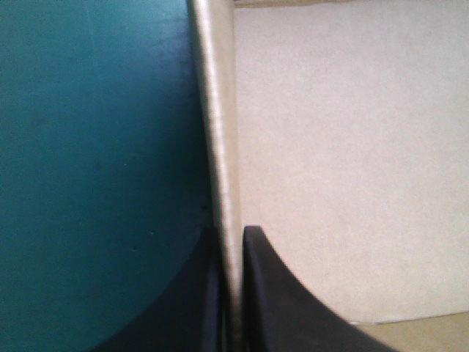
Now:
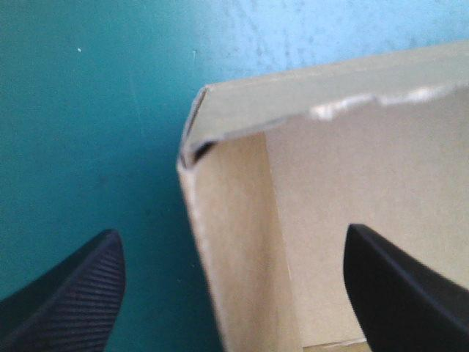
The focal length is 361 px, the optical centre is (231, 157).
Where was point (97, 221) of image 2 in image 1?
[30, 174]
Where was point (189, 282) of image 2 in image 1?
[146, 254]
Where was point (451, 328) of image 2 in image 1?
on the gripper
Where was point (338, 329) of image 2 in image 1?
hidden
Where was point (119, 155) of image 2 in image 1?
[63, 89]
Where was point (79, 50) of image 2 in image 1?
out of view
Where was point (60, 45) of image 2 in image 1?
out of view
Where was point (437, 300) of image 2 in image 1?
on the gripper
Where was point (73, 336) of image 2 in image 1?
on the gripper
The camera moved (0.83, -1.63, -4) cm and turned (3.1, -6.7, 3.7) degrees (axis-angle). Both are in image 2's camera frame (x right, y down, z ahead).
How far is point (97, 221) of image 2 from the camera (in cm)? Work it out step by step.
Same point in image 1: (30, 174)
Lens distortion: small
Corrected for the turn = (30, 174) rotated by (-3.1, 6.7, -3.7) degrees = (83, 203)
Parallax in y = 203 - 221 = -18 px
Pixels from centre = 203 - 157 = 46 px
Depth = (focal length · move down - pixels from centre · move ahead) / parallax = (361 · (-1.63) - 46 · (-4)) / (-18) = (-588.43 - (-184)) / (-18) = -404.43 / (-18) = 22.5 cm
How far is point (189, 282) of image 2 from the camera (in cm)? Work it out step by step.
Same point in image 1: (146, 254)
Lens distortion: small
Corrected for the turn = (146, 254) rotated by (-3.1, 6.7, -3.7) degrees = (196, 277)
Parallax in x = 196 - 189 = 7 px, too small to triangulate
Depth ≈ 23.3 cm
